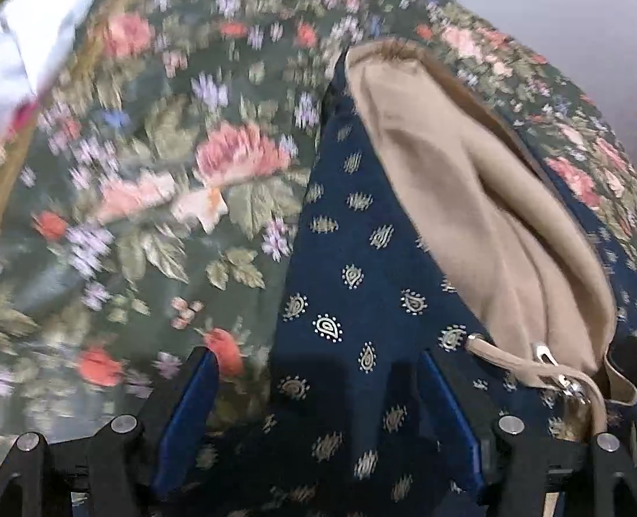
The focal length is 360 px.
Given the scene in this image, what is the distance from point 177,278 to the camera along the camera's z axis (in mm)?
159

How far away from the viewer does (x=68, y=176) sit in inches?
6.84

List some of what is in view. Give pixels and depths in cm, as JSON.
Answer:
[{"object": "floral bedspread", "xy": [154, 190], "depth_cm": 19.6}, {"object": "beige-lined hood", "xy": [467, 212], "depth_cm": 15.6}, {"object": "navy patterned hoodie", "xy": [357, 294], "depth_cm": 14.4}]

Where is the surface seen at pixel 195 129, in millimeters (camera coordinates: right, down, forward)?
(-81, -85, 217)

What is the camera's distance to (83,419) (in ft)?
0.411

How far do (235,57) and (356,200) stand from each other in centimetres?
16.0

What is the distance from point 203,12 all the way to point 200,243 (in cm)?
21.9

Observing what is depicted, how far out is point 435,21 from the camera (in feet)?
1.076

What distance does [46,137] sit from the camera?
0.175 m

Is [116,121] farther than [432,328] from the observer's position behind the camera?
Yes

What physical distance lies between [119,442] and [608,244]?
10.19 inches

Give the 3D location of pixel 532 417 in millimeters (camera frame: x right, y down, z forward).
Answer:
(99, 73, 132)

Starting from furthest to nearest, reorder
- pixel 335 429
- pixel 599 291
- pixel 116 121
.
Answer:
pixel 116 121
pixel 599 291
pixel 335 429

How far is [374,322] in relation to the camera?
139 mm

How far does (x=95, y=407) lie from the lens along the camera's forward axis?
130 millimetres

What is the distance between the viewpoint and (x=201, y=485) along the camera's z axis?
0.117m

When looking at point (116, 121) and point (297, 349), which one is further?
point (116, 121)

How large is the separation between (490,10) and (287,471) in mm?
1346
